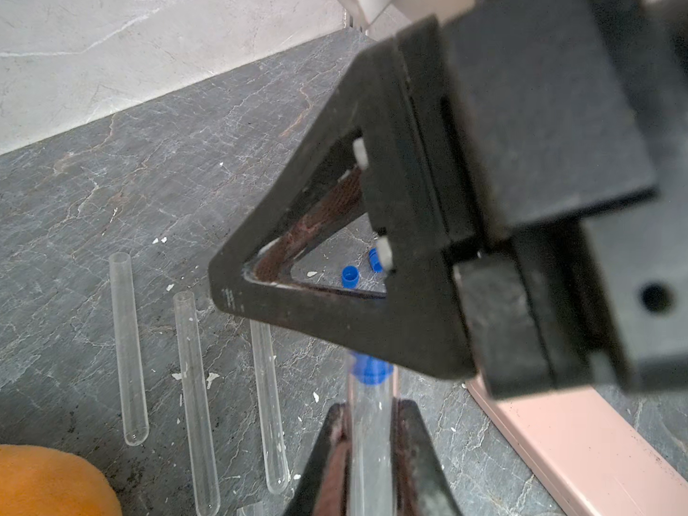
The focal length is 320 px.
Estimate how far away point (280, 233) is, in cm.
9.7
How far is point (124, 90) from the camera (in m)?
0.413
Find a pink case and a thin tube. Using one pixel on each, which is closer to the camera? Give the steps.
Pink case: at (609, 479), depth ~ 20.6 cm
Thin tube: at (262, 366), depth ~ 24.7 cm
Compare the depths: 20.6 < 24.7
Closer to the camera: pink case
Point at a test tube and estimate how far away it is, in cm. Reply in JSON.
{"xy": [205, 479], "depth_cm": 20.9}
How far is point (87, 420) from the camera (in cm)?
22.0
